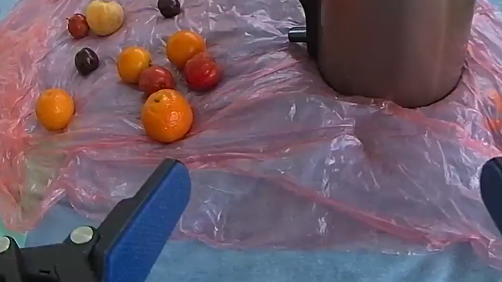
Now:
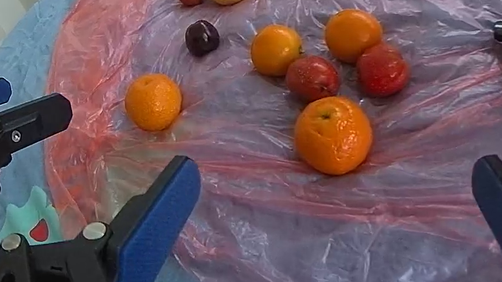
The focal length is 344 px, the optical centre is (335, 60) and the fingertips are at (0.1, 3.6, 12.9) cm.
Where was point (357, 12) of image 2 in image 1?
[189, 32]
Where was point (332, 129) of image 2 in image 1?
[160, 109]
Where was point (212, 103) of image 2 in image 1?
[94, 106]
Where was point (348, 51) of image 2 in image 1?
[181, 60]
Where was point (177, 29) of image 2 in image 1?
[69, 56]
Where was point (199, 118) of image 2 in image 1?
[85, 117]
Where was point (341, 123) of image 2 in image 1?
[166, 104]
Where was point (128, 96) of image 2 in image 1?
[37, 107]
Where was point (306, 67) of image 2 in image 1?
[150, 73]
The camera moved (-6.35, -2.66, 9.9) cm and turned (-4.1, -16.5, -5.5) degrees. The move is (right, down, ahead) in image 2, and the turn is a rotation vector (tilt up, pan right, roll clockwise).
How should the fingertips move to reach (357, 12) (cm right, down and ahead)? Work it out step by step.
In image 1: (189, 32)
Lens distortion: too large to triangulate
Estimated depth: about 24.7 cm
Right of the camera = (x - centre x) * depth / focal length = (357 - 335) * 24.7 / 344 = 1.6 cm
Down from the camera = (y - centre y) * depth / focal length = (12 - 60) * 24.7 / 344 = -3.4 cm
Offset = (right, down, depth) - fingertips = (1.6, -3.4, 24.7) - (0.1, 3.6, 12.9) = (1.5, -7.0, 11.8) cm
Between the fingers? no
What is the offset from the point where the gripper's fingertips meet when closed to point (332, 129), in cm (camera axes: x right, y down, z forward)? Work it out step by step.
In image 1: (160, 109)
Lens distortion: too large to triangulate
Estimated depth: about 18.2 cm
Right of the camera = (x - centre x) * depth / focal length = (332 - 335) * 18.2 / 344 = -0.2 cm
Down from the camera = (y - centre y) * depth / focal length = (129 - 60) * 18.2 / 344 = 3.7 cm
Offset = (right, down, depth) - fingertips = (-0.2, 3.7, 18.2) - (0.1, 3.6, 12.9) = (-0.3, 0.1, 5.3) cm
Between the fingers? no
